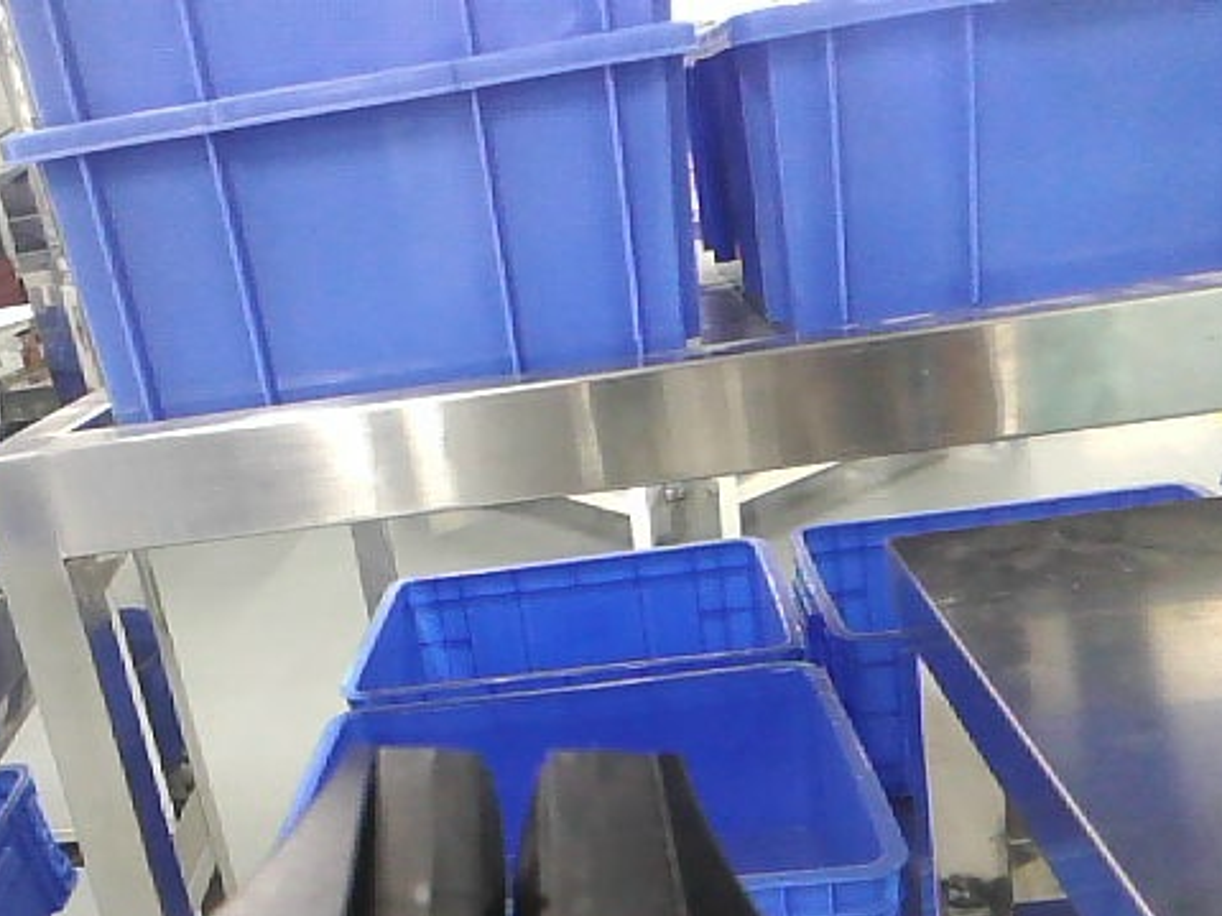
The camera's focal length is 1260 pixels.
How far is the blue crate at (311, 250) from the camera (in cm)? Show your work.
Physical span ≈ 31.3 cm
Endpoints: (82, 290), (683, 187)
Span in pixels = sqrt((683 - 82)^2 + (290 - 187)^2) = 610 px
Depth = focal length * physical span / span in pixels = 1260 * 31.3 / 610 = 64.7 cm
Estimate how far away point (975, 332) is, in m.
0.598
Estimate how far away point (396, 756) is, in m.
0.118
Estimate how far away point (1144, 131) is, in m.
0.624
